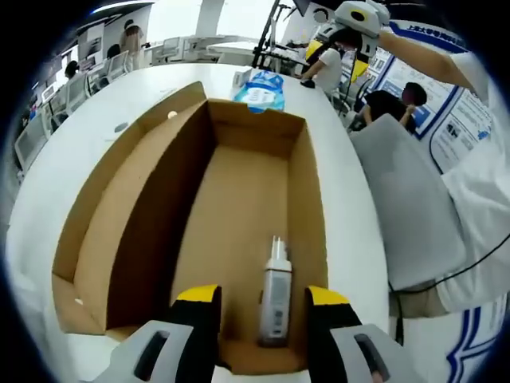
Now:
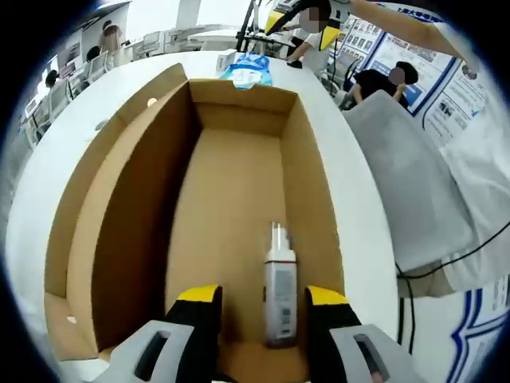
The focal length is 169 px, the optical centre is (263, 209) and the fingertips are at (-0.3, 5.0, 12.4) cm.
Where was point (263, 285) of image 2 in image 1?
[261, 289]
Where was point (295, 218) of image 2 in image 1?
[293, 233]
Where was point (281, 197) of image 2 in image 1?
[284, 214]
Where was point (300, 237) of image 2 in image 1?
[297, 250]
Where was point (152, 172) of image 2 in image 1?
[171, 182]
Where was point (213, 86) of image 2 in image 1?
[230, 107]
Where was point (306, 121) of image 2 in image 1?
[310, 148]
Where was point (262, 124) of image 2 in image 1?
[272, 146]
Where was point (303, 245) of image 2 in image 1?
[298, 257]
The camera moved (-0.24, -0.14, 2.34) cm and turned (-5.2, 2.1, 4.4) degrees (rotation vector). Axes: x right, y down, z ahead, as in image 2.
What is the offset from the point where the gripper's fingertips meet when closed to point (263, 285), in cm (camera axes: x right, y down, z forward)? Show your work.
In image 1: (261, 289)
Lens distortion: too large to triangulate
Depth by eye ≈ 15.9 cm
Right of the camera ≈ 0.0 cm
Down from the camera ≈ 7.6 cm
From the fingertips = (right, down, depth) - fingertips = (0.0, 7.6, 15.9) - (-0.3, 5.0, 12.4) = (0.3, 2.6, 3.5) cm
Between the fingers? no
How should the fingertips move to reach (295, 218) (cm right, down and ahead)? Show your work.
In image 1: (293, 233)
Lens distortion: small
Corrected for the turn = (293, 233) rotated by (5.2, -2.1, -4.4) degrees = (288, 215)
Parallax in x = 288 - 295 = -7 px, too small to triangulate
Depth by eye ≈ 17.3 cm
Right of the camera = (x - centre x) * depth / focal length = (295 - 263) * 17.3 / 169 = 3.3 cm
Down from the camera = (y - centre y) * depth / focal length = (218 - 209) * 17.3 / 169 = 0.9 cm
From the fingertips = (right, down, depth) - fingertips = (3.3, 0.9, 17.3) - (-0.3, 5.0, 12.4) = (3.6, -4.1, 4.9) cm
Between the fingers? no
